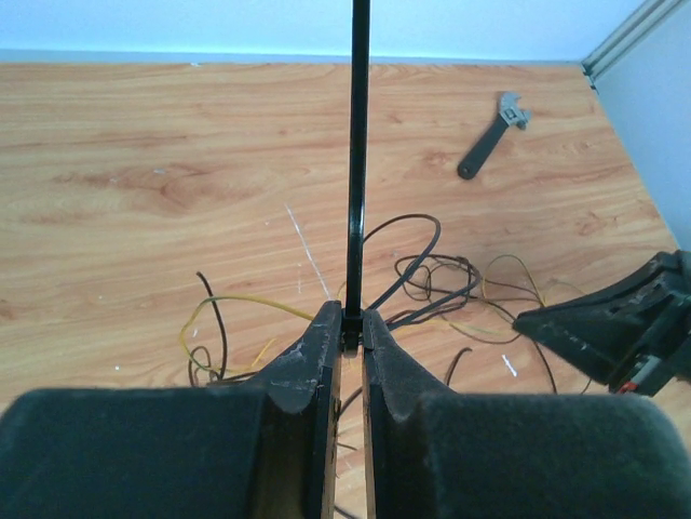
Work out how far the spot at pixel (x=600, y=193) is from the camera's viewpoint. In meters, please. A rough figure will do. 0.61 m
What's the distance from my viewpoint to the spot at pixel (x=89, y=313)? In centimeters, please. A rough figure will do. 34 cm
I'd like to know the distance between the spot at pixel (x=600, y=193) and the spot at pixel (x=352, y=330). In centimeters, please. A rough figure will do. 62 cm
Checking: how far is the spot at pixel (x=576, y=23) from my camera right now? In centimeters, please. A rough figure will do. 65 cm
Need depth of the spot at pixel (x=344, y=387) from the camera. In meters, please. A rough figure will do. 0.09 m
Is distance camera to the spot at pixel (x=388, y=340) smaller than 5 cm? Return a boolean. False
